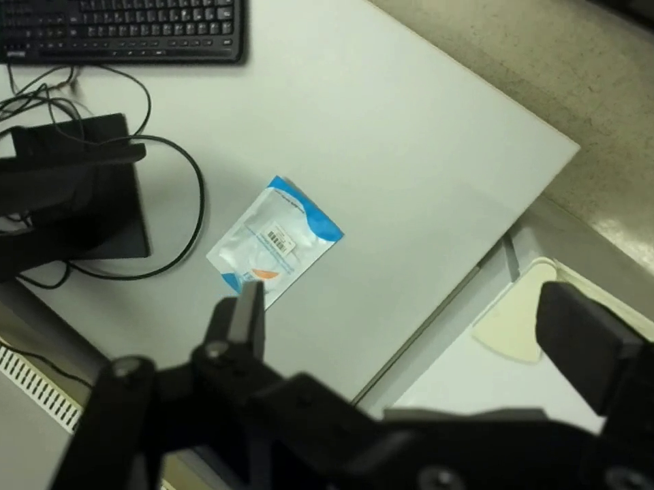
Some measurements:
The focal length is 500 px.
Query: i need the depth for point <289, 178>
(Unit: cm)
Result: 73.7
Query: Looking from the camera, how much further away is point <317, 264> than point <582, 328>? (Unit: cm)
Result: 61.3
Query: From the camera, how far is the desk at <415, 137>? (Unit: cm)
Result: 67.2
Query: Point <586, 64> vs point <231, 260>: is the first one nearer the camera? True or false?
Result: False.
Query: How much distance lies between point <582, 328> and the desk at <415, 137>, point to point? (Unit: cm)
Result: 56.0
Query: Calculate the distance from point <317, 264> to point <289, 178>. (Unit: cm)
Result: 13.5
